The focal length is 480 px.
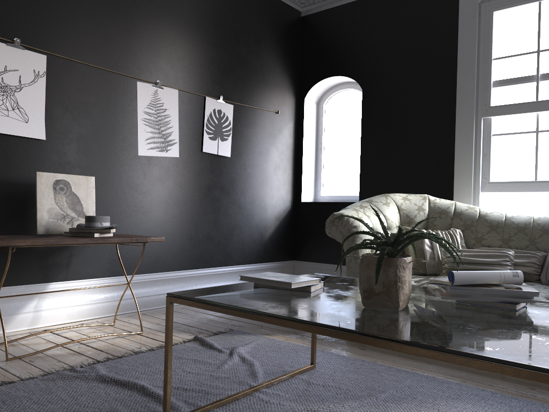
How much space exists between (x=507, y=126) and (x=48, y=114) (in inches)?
159

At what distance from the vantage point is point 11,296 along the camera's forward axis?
297cm

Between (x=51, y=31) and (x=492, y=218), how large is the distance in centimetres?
386

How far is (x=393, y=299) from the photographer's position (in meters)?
1.71

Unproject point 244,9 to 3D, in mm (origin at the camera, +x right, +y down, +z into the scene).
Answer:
(-332, -2300, 5307)

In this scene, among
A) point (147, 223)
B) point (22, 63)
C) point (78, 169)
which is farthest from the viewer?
point (147, 223)

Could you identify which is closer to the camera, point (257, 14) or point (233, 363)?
point (233, 363)

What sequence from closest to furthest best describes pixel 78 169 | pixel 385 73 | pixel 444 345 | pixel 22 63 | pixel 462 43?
pixel 444 345 → pixel 22 63 → pixel 78 169 → pixel 462 43 → pixel 385 73

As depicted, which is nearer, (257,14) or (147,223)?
(147,223)

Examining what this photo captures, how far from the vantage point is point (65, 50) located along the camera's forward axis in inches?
147

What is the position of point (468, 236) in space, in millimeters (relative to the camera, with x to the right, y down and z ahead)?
(1653, 177, 4043)

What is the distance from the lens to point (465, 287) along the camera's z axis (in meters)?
1.83

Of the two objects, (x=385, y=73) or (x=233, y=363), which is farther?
(x=385, y=73)

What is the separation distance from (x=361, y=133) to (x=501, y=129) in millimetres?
1527

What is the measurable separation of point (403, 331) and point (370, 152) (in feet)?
13.9

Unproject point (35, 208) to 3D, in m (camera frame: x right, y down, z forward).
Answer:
(-1.80, -0.05, 3.59)

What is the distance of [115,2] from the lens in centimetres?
406

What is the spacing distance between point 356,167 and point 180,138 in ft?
7.69

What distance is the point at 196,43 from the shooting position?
15.7ft

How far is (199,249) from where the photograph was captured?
487 centimetres

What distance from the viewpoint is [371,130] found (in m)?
5.46

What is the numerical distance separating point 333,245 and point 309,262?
0.42 meters

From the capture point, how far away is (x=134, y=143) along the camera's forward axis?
4242 mm
